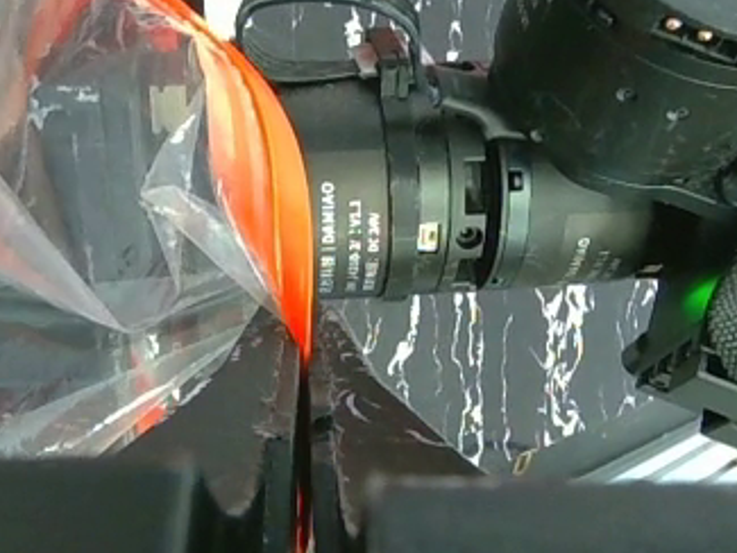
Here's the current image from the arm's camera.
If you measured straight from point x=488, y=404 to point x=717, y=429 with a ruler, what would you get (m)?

0.325 m.

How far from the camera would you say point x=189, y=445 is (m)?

0.085 m.

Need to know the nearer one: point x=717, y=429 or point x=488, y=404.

Point x=717, y=429.

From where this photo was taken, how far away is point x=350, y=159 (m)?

0.187 m.

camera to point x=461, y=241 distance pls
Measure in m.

0.197 m.

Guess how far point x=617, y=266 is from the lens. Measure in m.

0.210 m.

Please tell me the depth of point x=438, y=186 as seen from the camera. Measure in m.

0.191 m.

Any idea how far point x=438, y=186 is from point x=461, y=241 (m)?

0.014 m.

